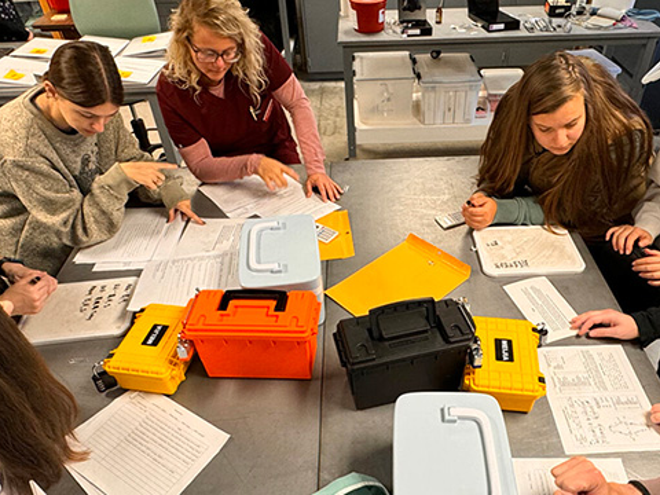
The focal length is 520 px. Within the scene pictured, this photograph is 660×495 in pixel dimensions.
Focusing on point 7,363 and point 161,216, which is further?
point 161,216

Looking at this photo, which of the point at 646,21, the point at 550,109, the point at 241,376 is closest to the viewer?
the point at 241,376

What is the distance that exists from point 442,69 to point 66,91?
6.50 ft

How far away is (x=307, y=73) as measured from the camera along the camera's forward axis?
13.7 ft

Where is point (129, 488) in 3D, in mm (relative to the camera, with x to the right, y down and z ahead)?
(-314, 384, 859)

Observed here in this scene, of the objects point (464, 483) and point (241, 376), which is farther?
point (241, 376)

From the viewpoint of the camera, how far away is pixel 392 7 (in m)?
3.75

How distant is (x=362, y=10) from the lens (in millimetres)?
2433

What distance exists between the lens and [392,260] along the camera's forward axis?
131 centimetres

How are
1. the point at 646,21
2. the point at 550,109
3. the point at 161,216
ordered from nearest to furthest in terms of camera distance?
the point at 550,109, the point at 161,216, the point at 646,21

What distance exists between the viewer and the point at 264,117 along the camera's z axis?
191 cm

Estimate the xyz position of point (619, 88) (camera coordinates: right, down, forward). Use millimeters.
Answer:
(789, -431, 1341)

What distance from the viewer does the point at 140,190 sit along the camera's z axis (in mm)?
1630

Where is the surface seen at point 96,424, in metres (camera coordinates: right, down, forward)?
(-0.41, 0.31, 0.96)

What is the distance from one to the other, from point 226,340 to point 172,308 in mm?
189

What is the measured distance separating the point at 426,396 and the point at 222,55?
4.02ft

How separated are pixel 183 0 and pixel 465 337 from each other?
1363mm

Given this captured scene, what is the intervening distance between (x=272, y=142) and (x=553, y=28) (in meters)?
1.53

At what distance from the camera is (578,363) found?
3.25 ft

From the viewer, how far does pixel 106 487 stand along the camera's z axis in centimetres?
86

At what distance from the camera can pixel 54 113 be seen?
4.57ft

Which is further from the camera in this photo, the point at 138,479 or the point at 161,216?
the point at 161,216

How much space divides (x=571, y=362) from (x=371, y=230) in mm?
633
